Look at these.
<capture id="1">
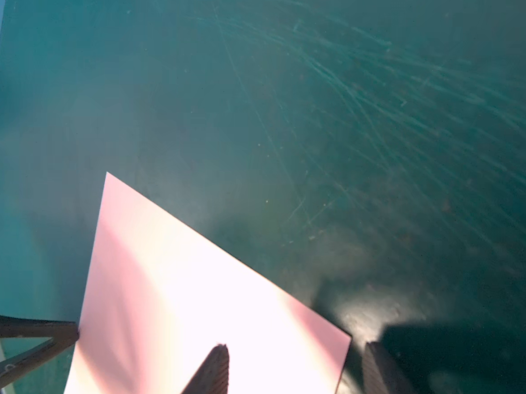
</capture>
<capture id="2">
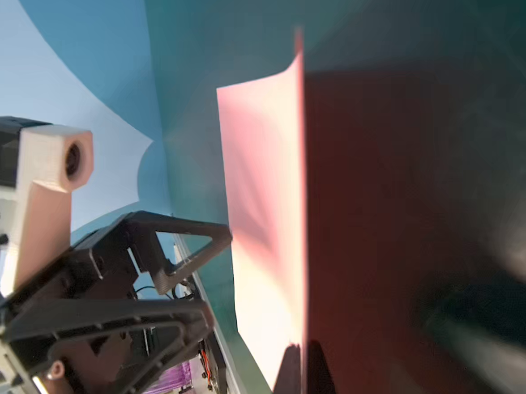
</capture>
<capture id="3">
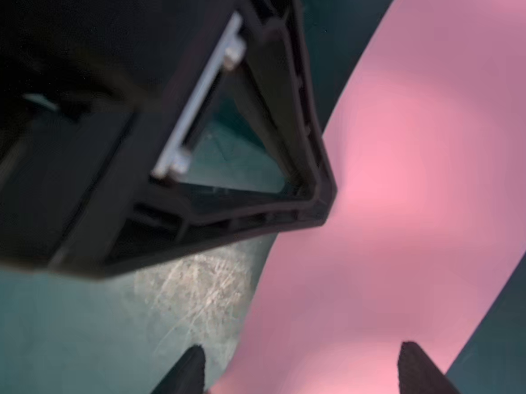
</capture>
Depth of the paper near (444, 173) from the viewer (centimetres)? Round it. 12 cm
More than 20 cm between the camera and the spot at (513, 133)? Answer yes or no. No
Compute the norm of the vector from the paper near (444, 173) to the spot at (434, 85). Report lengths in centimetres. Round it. 4 cm
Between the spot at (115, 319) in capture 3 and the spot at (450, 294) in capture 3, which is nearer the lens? The spot at (450, 294) in capture 3
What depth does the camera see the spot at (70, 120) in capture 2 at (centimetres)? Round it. 60 cm
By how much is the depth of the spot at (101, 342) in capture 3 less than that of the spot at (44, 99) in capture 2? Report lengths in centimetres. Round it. 42 cm
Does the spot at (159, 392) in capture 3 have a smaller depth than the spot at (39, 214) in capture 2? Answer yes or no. Yes
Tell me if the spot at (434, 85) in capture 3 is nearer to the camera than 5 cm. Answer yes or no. No
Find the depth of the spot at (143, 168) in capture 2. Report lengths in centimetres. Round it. 66 cm
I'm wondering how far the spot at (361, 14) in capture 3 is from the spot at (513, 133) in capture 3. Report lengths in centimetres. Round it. 8 cm
